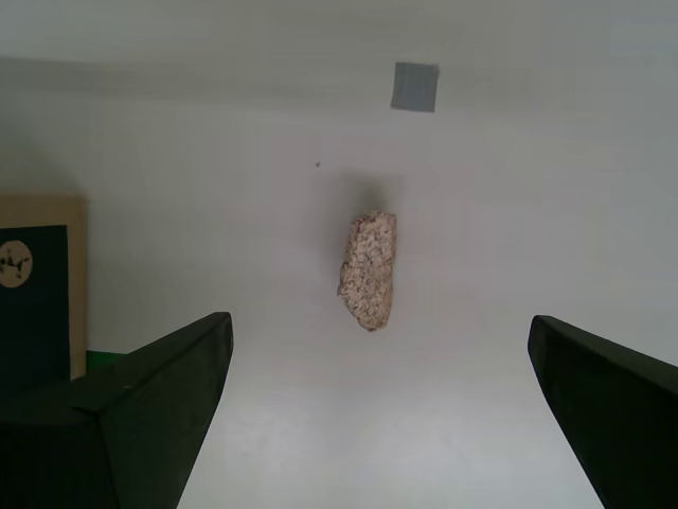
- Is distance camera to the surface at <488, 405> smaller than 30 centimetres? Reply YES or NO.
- YES
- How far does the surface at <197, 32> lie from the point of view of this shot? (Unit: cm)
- 23.1 centimetres.
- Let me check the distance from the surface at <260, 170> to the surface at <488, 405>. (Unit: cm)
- 20.3 centimetres
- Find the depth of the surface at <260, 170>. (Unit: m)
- Close to 0.244 metres.
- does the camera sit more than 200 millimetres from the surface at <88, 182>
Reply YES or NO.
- YES
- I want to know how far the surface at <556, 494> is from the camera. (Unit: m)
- Somewhere near 0.265 metres.
